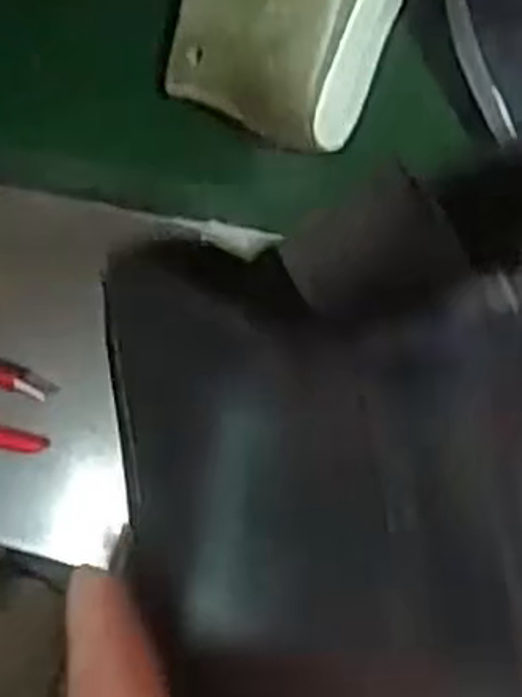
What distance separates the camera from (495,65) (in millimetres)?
582

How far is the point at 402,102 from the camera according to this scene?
59.6 centimetres

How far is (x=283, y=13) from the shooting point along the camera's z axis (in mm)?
556

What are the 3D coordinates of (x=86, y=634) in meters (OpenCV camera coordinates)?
(-0.033, 0.054, 0.204)

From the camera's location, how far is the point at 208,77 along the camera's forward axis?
0.599 meters

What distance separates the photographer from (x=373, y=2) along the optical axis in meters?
0.557

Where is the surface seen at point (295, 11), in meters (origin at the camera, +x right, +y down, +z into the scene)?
(0.019, -0.183, 0.553)

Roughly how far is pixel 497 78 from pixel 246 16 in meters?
0.148

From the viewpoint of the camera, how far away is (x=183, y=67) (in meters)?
0.609

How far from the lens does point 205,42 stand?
0.595 meters

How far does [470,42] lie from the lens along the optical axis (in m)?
0.558

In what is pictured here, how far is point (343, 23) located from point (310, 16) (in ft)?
0.060

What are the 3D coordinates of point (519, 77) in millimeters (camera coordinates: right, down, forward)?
(150, -157, 583)

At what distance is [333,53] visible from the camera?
21.75 inches
